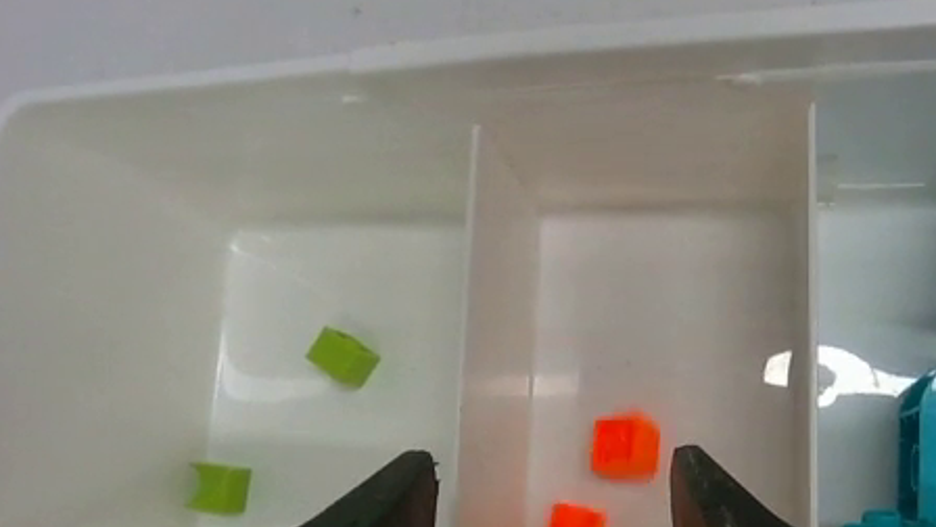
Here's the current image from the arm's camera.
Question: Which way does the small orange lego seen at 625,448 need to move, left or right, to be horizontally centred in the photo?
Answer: left

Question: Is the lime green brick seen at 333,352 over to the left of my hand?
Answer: yes

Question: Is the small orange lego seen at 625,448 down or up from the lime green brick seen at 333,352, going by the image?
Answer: down

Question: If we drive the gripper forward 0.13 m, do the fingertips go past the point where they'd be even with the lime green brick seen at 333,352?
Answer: yes

